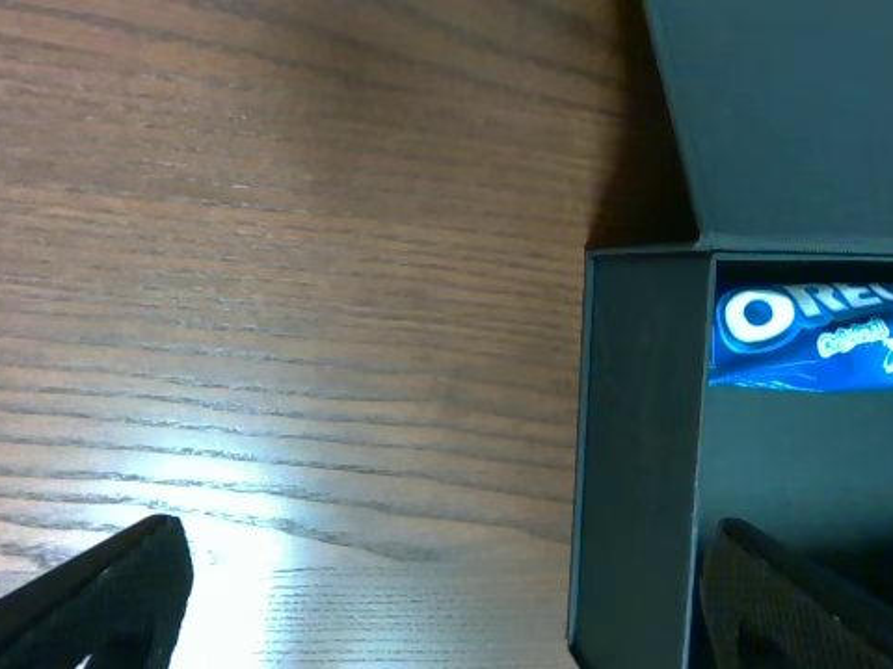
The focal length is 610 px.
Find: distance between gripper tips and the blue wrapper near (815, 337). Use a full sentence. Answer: From the end effector fingertips to the blue wrapper it is 20 cm.
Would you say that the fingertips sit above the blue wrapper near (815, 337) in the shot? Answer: No.
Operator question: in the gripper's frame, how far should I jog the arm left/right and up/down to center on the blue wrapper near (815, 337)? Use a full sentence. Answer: The sideways and vertical offset from the gripper's axis to the blue wrapper near (815, 337) is 14 cm right and 3 cm down.
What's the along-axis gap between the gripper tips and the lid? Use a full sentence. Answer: The forward offset of the lid from the gripper's fingertips along the gripper's axis is 15 cm.
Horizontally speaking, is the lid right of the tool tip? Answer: Yes.
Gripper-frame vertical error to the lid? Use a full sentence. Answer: Aligning the fingers with the lid, as seen in the wrist camera, takes a vertical move of 5 cm up.
